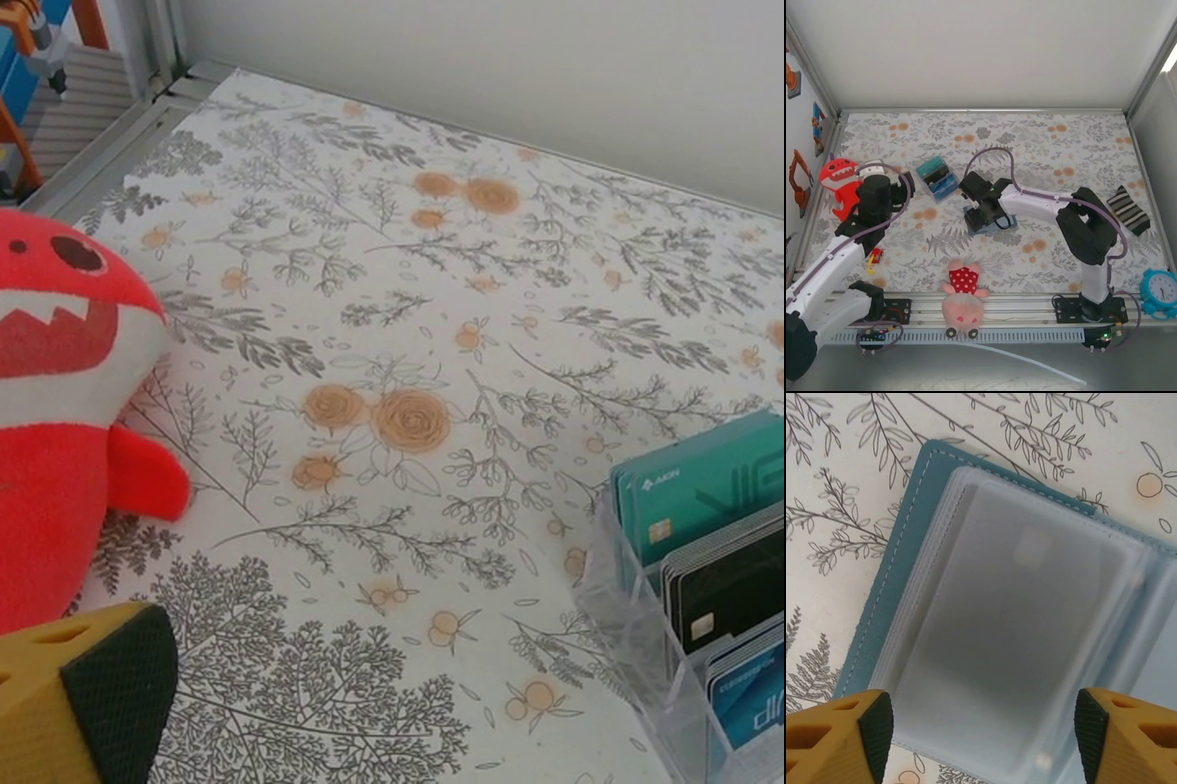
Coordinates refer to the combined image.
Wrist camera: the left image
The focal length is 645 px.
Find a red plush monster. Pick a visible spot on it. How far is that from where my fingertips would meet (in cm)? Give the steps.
Where the fingertips would meet: pixel (480, 632), depth ~ 9.3 cm
Red plush monster: pixel (35, 427), depth ~ 22.8 cm
Forward = object depth - fingertip depth = 22.8 - 9.3 = 13.5 cm
Right of the fingertips ~ -15.7 cm
Down from the fingertips ~ -2.2 cm
Total distance = sqrt(forward**2 + right**2 + down**2) = sqrt(13.5**2 + (-15.7)**2 + (-2.2)**2) = 20.8 cm
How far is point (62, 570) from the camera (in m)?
0.233
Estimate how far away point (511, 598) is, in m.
0.285
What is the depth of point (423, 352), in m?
0.362
